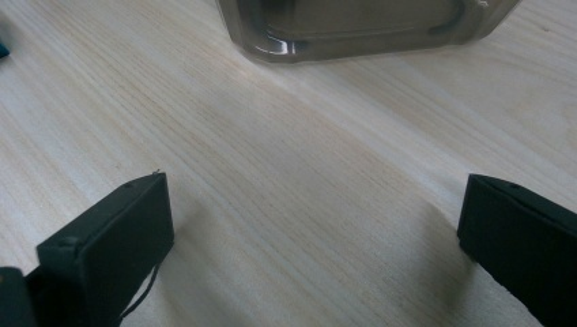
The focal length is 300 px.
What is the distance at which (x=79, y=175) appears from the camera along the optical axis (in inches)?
4.26

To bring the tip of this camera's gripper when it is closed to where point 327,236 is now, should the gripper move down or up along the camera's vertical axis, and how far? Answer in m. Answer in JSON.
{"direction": "down", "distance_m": 0.018}

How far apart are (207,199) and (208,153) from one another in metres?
0.02

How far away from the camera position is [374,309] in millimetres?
88

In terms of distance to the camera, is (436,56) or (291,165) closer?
(291,165)

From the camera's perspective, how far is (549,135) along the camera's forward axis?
11.5 cm

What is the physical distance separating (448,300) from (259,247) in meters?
0.06

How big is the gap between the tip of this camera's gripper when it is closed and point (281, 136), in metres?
0.02

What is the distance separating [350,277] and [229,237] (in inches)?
1.61

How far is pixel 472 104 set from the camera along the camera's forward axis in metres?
0.12

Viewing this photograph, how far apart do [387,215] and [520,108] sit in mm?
77

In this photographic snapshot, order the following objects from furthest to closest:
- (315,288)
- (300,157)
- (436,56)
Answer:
(436,56), (300,157), (315,288)

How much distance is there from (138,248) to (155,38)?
0.11m

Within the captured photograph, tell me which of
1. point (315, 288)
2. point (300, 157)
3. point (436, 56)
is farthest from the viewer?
point (436, 56)

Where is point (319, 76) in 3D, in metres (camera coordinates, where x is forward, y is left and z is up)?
(0.129, -0.014, 0.038)

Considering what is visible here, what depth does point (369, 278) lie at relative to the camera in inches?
3.63

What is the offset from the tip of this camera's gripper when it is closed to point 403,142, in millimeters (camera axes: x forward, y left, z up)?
(2, -36, 15)

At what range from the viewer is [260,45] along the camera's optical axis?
13.3cm

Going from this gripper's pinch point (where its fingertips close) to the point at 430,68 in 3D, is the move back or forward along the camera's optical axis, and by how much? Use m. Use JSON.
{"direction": "forward", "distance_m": 0.018}

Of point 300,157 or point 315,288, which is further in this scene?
point 300,157

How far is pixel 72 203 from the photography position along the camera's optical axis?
0.339 feet

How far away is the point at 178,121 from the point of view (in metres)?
0.12

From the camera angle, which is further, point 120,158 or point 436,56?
point 436,56

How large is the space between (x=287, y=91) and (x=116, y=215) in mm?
83

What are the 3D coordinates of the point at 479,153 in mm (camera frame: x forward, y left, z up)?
(112, -73, 4)

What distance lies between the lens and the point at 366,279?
9.2 centimetres

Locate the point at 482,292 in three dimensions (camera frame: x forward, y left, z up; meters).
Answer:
(0.090, -0.060, -0.040)
